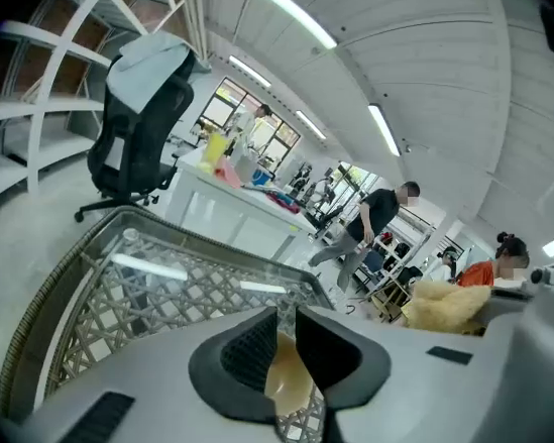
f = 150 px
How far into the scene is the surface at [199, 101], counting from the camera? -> 11.5 ft
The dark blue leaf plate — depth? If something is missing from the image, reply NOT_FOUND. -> NOT_FOUND
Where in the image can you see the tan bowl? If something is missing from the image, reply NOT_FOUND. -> [288, 373]
